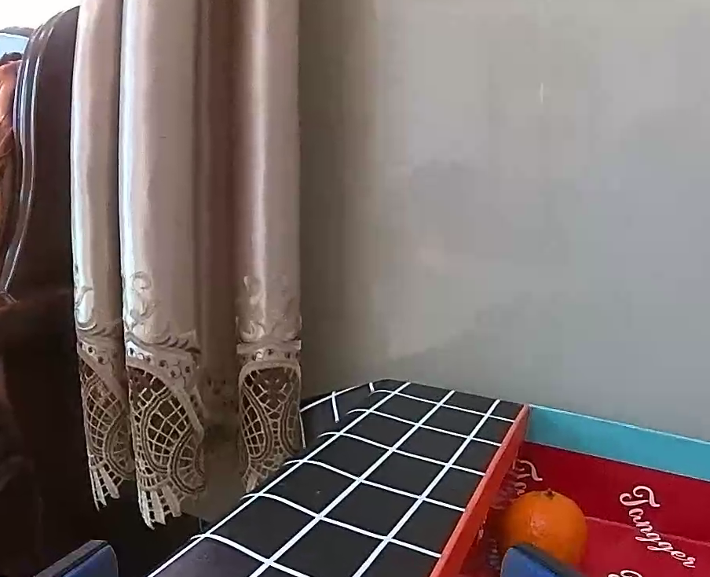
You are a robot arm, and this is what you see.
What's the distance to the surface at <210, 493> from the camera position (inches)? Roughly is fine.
20 inches.
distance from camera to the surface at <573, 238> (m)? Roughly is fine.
0.47 meters.
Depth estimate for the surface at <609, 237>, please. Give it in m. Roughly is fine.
0.45 meters.
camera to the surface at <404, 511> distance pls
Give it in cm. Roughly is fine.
29 centimeters.
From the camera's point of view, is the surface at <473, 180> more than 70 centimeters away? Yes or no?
No.
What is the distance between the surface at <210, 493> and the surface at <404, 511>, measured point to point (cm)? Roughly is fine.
29 centimeters.
